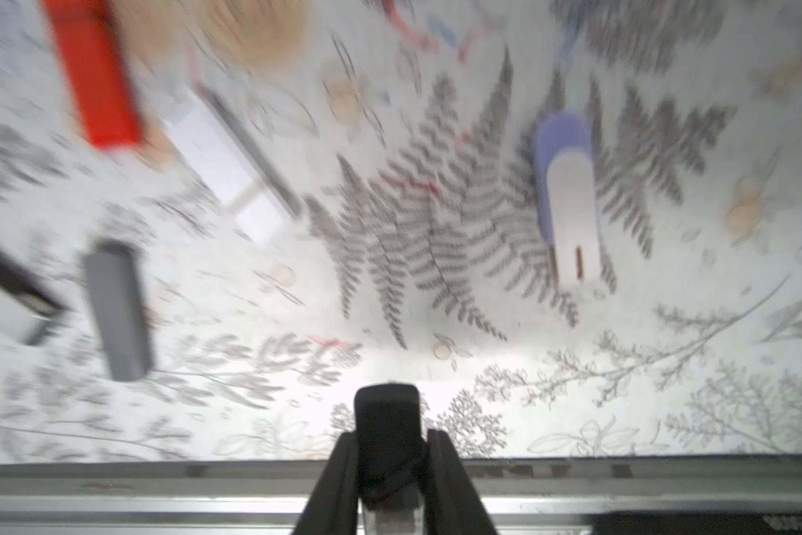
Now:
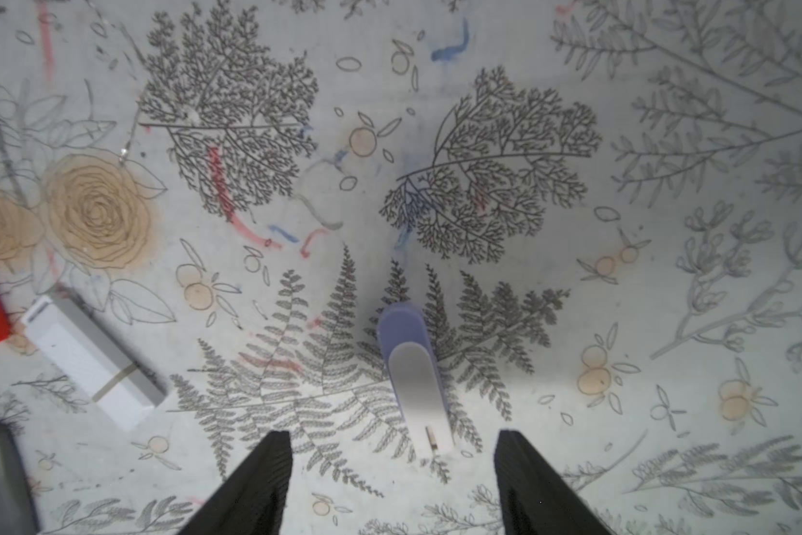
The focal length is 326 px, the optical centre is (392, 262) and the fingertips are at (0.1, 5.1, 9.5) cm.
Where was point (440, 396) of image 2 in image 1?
[594, 216]
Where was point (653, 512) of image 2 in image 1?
[779, 365]
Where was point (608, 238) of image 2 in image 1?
[788, 47]
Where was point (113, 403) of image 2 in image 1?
[249, 216]
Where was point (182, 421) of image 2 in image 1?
[309, 249]
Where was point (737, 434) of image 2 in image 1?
out of view
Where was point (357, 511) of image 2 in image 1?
[478, 355]
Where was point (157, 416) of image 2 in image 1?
[284, 243]
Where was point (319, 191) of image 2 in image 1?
out of view
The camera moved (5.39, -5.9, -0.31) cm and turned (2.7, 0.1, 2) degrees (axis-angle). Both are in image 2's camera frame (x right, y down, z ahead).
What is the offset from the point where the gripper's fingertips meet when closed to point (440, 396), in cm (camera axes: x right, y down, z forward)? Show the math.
In image 1: (594, 216)
Lens distortion: small
Without the rotation = (594, 216) rotated by (-2.7, -0.1, -2) degrees = (591, 225)
Shift in y = 225 - 396 = -171 px
Pixels from centre = 225 - 262 = -37 px
Depth = (focal length × move down - pixels from centre × move ahead) / shift = (326 × (-5.9) - (-37) × (-0.31)) / (-171) = (-1923.4 - 11.47) / (-171) = -1934.87 / (-171) = 11.3 cm
Right of the camera ≈ 1.6 cm
Down from the camera ≈ 4.3 cm
From the fingertips = (right, down, depth) - fingertips = (1.6, 4.3, 11.3) - (0.1, 5.1, 9.5) = (1.5, -0.8, 1.8) cm
Between the fingers? no
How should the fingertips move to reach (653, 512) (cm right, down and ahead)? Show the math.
In image 1: (779, 365)
Lens distortion: small
Without the rotation = (779, 365) rotated by (-2.7, -0.1, -2) degrees = (787, 368)
Shift in y = 368 - 512 = -144 px
Pixels from centre = 368 - 262 = 106 px
Depth = (focal length × move down - pixels from centre × move ahead) / shift = (326 × (-5.9) - 106 × (-0.31)) / (-144) = (-1923.4 - (-32.86)) / (-144) = -1890.54 / (-144) = 13.1 cm
Right of the camera ≈ 10.6 cm
Down from the camera ≈ 9.4 cm
From the fingertips = (right, down, depth) - fingertips = (10.6, 9.4, 13.1) - (0.1, 5.1, 9.5) = (10.5, 4.3, 3.6) cm
Between the fingers? no
